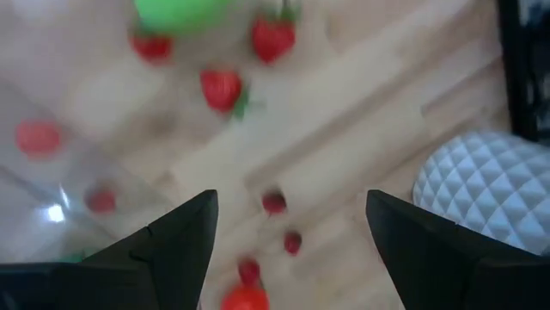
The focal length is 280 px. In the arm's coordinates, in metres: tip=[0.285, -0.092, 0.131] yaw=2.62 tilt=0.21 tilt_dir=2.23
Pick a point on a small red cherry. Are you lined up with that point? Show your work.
Small red cherry: at (293, 237)
Spot straight below the gripper: (254, 106)
Offset right in the image ≈ 0.037 m
Offset up in the image ≈ -0.140 m
Image right, in the arm's axes = (cos(yaw), sin(yaw)) = (cos(2.62), sin(2.62)) = (-0.867, 0.498)
Image up, in the arm's axes = (-sin(yaw), cos(yaw)) = (-0.498, -0.867)
Move = offset right × image right + offset up × image up = 0.037 × (-0.867, 0.498) + (-0.140) × (-0.498, -0.867) = (0.038, 0.140) m
Goal = tip + move = (0.285, -0.092) + (0.038, 0.140) = (0.323, 0.048) m
Distance to move = √(0.038² + 0.140²) = 0.145 m
Lined up (within 0.02 m)? 0.145 ≥ 0.02, so no
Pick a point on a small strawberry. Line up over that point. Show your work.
Small strawberry: at (220, 82)
Spot straight below the gripper: (254, 106)
Offset right in the image ≈ -0.027 m
Offset up in the image ≈ 0.025 m
Image right, in the arm's axes = (cos(yaw), sin(yaw)) = (cos(2.62), sin(2.62)) = (-0.867, 0.498)
Image up, in the arm's axes = (-sin(yaw), cos(yaw)) = (-0.498, -0.867)
Move = offset right × image right + offset up × image up = -0.027 × (-0.867, 0.498) + 0.025 × (-0.498, -0.867) = (0.011, -0.035) m
Goal = tip + move = (0.285, -0.092) + (0.011, -0.035) = (0.296, -0.127) m
Distance to move = √(0.011² + (-0.035)²) = 0.037 m
Lined up before moving (within 0.02 m)? 0.037 ≥ 0.02, so no
